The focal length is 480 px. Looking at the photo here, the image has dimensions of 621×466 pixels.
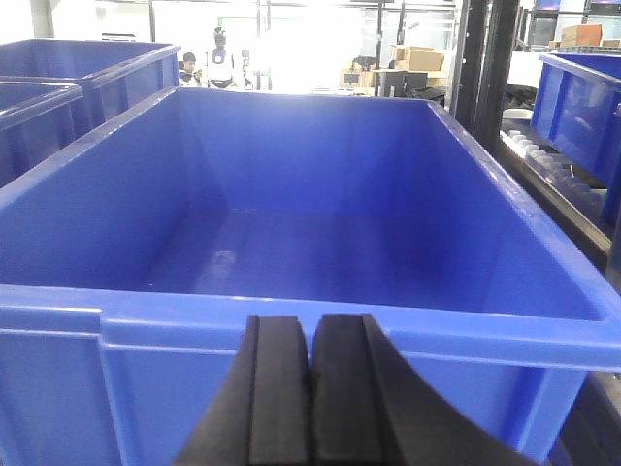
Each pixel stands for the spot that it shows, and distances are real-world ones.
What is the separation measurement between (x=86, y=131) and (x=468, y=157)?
0.499 m

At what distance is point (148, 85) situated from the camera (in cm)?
89.0

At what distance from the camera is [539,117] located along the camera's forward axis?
105.6cm

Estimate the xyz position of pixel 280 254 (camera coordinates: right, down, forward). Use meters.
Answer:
(-0.035, 0.046, 0.577)

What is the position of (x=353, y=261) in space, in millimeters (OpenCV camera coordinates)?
(51, 53, 570)

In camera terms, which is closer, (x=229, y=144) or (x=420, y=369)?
(x=420, y=369)

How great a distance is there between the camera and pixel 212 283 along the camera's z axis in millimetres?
515

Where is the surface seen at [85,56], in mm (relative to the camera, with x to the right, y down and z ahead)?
(-473, -338, 1024)

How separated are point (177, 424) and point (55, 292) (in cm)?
8.8

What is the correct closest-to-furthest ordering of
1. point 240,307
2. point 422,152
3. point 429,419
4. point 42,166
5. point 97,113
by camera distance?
point 429,419 → point 240,307 → point 42,166 → point 422,152 → point 97,113

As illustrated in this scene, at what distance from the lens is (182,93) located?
24.54 inches

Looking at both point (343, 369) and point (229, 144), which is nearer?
point (343, 369)

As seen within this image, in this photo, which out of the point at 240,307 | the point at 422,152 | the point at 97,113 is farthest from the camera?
the point at 97,113

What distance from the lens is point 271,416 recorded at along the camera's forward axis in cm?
7.7

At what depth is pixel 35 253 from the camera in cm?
32.7

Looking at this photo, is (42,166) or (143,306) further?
(42,166)

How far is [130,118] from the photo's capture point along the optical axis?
0.487 meters

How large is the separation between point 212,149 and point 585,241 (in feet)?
1.735

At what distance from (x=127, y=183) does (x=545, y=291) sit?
0.377 m

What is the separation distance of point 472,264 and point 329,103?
31.6cm

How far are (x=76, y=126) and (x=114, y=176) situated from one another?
0.242 metres

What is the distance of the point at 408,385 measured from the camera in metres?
0.082

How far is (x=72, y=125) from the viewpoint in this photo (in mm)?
623
